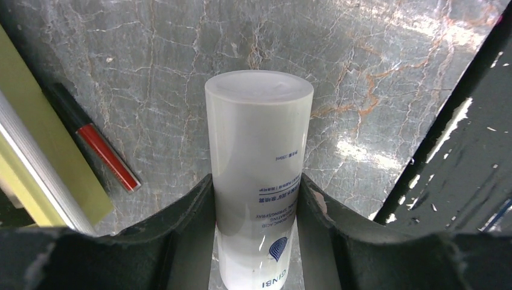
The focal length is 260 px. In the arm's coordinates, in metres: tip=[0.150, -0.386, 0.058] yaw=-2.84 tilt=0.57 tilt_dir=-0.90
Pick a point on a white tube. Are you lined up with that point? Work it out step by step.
White tube: at (258, 99)
Going straight down, the gripper lands at: (256, 178)
Offset right in the image ≈ 0.009 m
Offset up in the image ≈ 0.052 m
Image right, in the arm's axes = (cos(yaw), sin(yaw)) = (cos(-2.84), sin(-2.84)) = (-0.955, -0.297)
Image up, in the arm's axes = (-sin(yaw), cos(yaw)) = (0.297, -0.955)
Move = offset right × image right + offset up × image up = 0.009 × (-0.955, -0.297) + 0.052 × (0.297, -0.955) = (0.007, -0.052) m
Goal = tip + move = (0.150, -0.386) + (0.007, -0.052) = (0.157, -0.438) m
Length of the move = √(0.007² + (-0.052)²) = 0.052 m
Lined up (within 0.02 m)? 0.052 ≥ 0.02, so no
